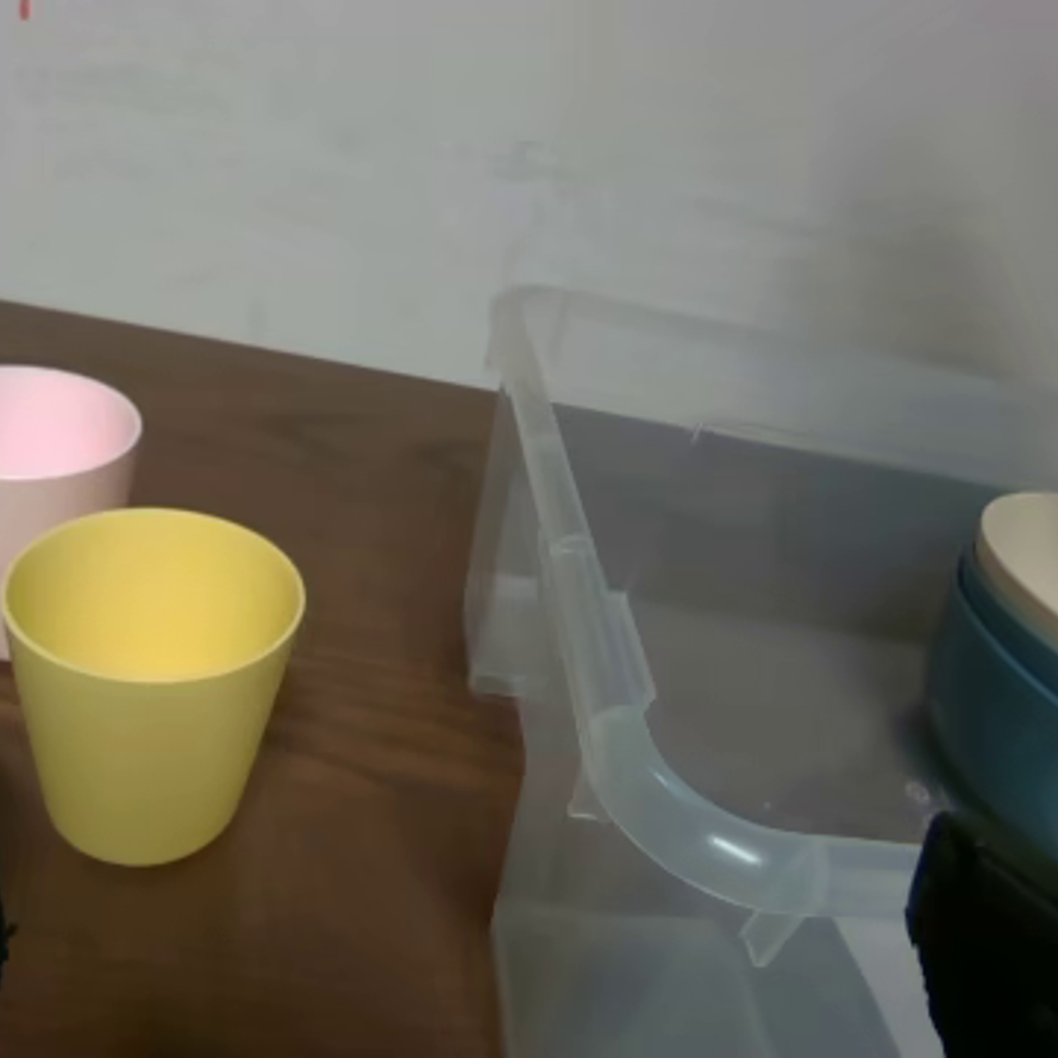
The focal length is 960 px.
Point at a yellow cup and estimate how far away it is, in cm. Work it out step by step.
Position in the image: (154, 601)
Edge pixels: (73, 840), (182, 511)
Size in pixels = sqrt((182 - 73)^2 + (840 - 511)^2) = 347 px
Real size ≈ 9.9 cm
Distance = focal length * real size / size in pixels = 960 * 9.9 / 347 = 27.4 cm
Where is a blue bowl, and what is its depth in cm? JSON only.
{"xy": [1056, 777], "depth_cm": 32.1}
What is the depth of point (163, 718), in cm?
23.4
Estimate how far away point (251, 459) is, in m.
0.486
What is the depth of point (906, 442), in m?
0.394
